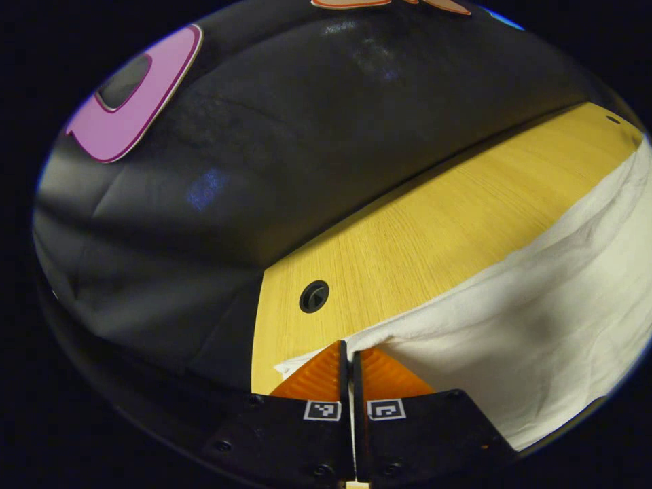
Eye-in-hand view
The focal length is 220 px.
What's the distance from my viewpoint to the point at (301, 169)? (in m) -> It's roughly 0.261 m from the lens.
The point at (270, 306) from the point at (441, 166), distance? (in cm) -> Approximately 38.4 cm.
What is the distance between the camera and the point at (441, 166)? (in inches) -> The camera is 11.4 in from the point at (441, 166).
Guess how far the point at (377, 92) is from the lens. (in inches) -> 7.4 in from the camera.
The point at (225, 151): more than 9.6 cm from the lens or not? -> Yes.
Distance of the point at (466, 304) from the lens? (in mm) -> 137 mm.
